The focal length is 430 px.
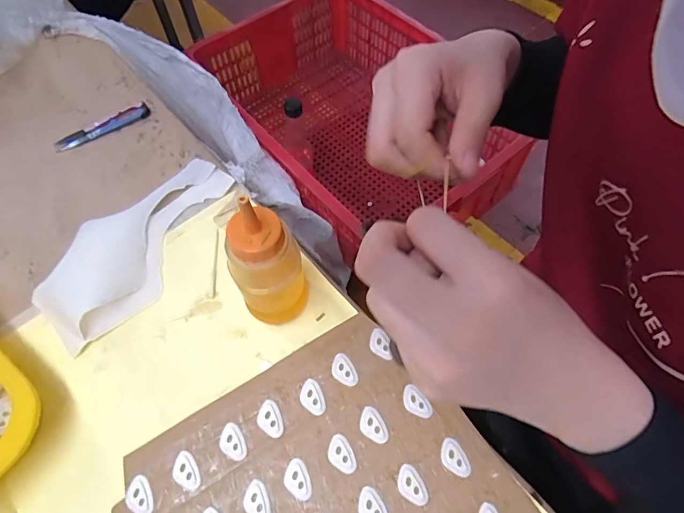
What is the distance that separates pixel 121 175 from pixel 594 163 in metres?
0.406

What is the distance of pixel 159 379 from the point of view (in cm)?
32.8

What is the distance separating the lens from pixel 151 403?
1.044 feet

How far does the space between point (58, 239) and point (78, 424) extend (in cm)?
16.7

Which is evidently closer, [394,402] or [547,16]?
[394,402]

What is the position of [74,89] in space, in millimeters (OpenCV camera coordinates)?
(-297, -185, 476)

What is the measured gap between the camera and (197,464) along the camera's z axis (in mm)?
296

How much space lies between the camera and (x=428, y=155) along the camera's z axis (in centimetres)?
22.8

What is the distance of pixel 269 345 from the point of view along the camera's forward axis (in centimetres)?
34.2

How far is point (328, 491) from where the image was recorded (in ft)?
0.947

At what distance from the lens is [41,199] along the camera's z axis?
15.88 inches

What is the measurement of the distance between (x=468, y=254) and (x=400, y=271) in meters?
0.028

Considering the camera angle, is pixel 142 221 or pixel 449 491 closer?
pixel 449 491

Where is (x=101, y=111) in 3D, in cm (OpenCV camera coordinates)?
(-25.9, -15.6, 46.3)

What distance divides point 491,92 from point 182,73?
0.533m

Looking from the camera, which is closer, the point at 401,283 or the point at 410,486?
the point at 401,283

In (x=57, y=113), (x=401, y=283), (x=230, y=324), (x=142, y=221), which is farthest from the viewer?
(x=57, y=113)

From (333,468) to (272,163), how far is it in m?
0.526

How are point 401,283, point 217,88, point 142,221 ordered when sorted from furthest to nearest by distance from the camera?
point 217,88, point 142,221, point 401,283

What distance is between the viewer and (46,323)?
349 mm

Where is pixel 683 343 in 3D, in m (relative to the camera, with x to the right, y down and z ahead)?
(0.183, 0.047, 0.230)

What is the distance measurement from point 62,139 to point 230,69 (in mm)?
539

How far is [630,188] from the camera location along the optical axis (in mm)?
250
